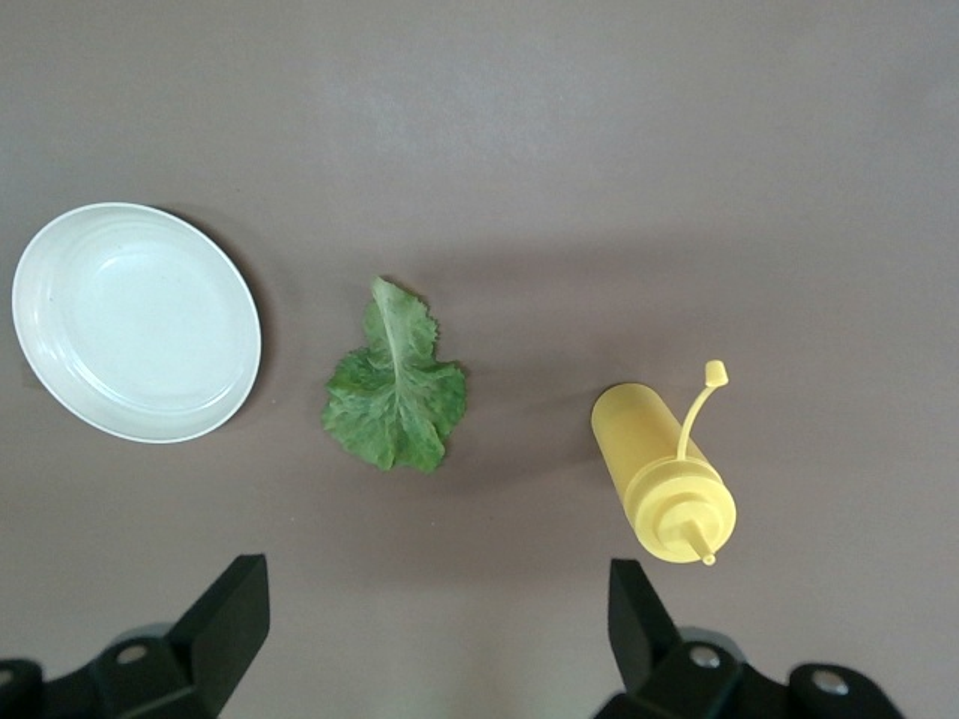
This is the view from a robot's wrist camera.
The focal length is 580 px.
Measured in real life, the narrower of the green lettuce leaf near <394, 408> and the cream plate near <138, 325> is the green lettuce leaf.
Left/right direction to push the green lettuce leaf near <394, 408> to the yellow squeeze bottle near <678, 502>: right.
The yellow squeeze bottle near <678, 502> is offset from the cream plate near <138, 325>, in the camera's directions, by 403 mm right, 113 mm down and 147 mm back.
